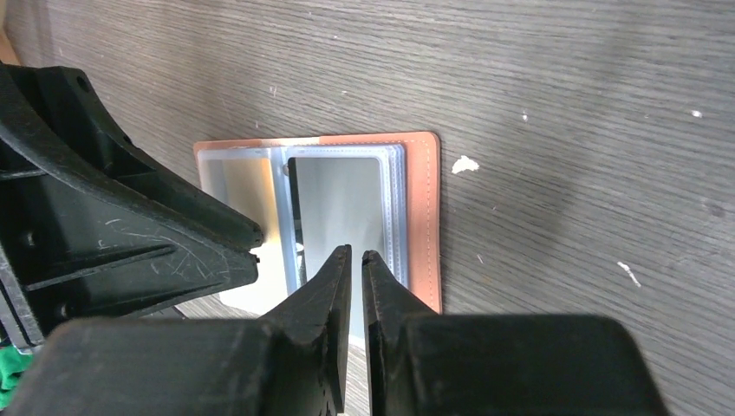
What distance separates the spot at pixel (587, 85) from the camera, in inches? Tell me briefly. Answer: The camera is separated from the spot at pixel (587, 85) by 4.5 in.
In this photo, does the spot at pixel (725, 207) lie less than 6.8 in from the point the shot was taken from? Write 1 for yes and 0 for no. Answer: 1
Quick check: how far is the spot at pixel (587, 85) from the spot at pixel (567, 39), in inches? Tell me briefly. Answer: Straight-line distance, the spot at pixel (587, 85) to the spot at pixel (567, 39): 0.6 in.
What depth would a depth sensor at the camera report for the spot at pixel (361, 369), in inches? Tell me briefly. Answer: Along the camera's viewing axis, the spot at pixel (361, 369) is 7.9 in out.
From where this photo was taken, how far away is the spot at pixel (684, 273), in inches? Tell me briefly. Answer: From the viewpoint of this photo, the spot at pixel (684, 273) is 4.4 in away.
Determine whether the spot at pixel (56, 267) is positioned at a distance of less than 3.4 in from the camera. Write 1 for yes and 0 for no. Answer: 0
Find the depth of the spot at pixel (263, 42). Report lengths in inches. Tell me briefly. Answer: From where the picture was taken, the spot at pixel (263, 42) is about 7.3 in away.
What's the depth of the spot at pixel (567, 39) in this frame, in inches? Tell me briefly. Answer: From the lens, the spot at pixel (567, 39) is about 4.5 in away.
